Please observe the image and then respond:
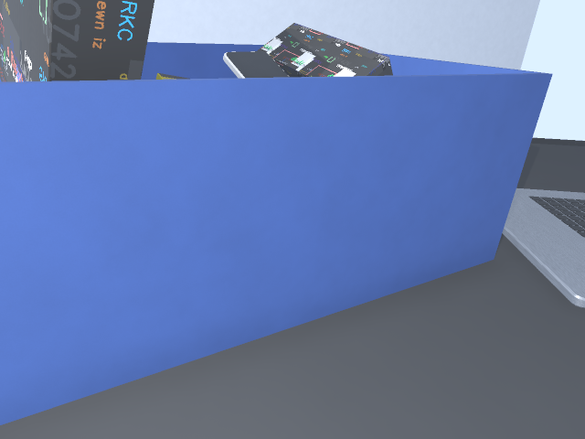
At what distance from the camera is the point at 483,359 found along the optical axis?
383 mm

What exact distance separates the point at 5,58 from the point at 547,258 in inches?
23.91

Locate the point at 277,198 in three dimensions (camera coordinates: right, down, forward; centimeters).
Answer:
(-1.2, -1.6, 32.9)

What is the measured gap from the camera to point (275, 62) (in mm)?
550

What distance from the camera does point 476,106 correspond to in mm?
417

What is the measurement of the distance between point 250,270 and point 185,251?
0.062m

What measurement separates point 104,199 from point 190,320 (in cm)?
12.2

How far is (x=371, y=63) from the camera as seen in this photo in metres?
0.481

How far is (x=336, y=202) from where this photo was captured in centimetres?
36.6

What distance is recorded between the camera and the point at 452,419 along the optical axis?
321mm

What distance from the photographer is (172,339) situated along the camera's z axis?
0.326 meters

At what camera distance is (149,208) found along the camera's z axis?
0.274 metres

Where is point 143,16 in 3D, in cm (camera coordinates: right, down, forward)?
(-8.8, -11.8, 24.5)

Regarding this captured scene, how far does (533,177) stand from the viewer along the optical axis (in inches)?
34.95

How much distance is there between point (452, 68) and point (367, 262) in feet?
0.953

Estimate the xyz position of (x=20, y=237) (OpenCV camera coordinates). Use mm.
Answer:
(-157, 10, 236)

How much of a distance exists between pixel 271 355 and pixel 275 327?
30 millimetres

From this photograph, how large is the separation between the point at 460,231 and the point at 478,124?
120mm
